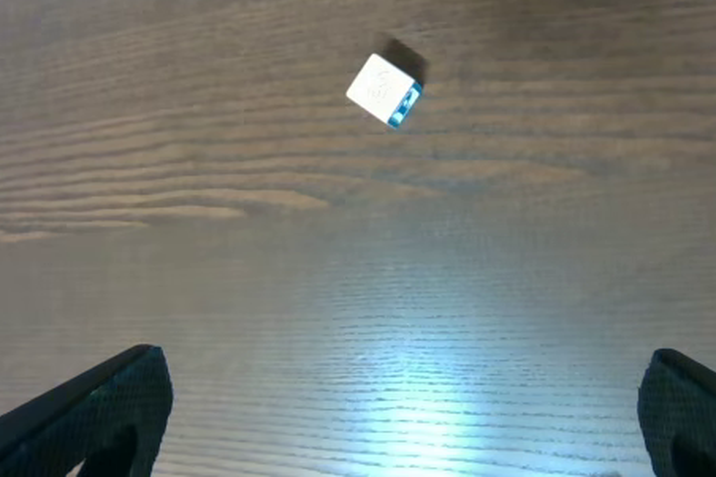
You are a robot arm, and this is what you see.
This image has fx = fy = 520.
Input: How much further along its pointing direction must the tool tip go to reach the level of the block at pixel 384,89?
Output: 22.2 centimeters in the pointing direction.
